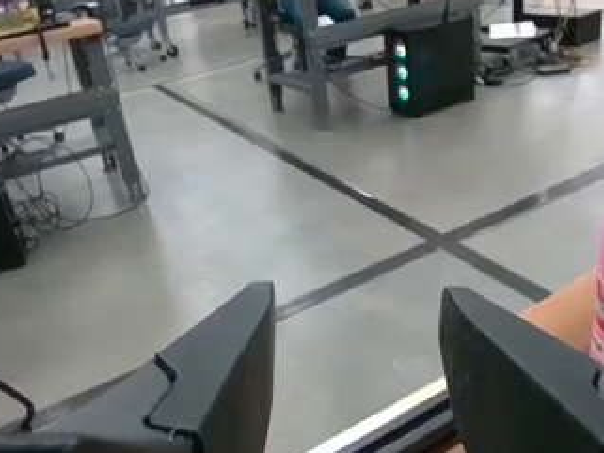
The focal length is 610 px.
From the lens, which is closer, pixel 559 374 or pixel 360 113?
pixel 559 374

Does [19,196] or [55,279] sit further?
[19,196]

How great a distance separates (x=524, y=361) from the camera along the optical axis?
75 mm

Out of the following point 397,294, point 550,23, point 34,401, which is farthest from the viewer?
point 550,23

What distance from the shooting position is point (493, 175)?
254.6cm

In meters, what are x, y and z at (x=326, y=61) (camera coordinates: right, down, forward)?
(0.142, -0.956, 3.503)

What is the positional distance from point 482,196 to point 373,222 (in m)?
0.45

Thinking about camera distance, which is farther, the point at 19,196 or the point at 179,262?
the point at 19,196

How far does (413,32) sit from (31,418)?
251.3cm

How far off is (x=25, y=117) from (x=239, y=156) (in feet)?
3.49

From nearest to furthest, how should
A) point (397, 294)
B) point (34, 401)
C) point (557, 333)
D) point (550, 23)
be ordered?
point (557, 333), point (34, 401), point (397, 294), point (550, 23)

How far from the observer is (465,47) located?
330.1cm

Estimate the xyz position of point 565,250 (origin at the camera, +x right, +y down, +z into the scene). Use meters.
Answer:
(0.857, 0.079, 1.970)

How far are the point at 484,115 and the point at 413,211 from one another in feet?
3.54

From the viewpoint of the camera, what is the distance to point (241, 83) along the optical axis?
4.51 metres

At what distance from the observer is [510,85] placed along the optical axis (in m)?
3.51

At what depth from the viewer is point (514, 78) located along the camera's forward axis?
3632mm

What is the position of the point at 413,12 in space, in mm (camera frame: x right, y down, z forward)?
(597, -1152, 3246)

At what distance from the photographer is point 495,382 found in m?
0.08

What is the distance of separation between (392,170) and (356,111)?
90.9 centimetres

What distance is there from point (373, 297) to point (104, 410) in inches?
73.99

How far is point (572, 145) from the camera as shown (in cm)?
268.3

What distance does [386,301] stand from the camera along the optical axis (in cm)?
188.5
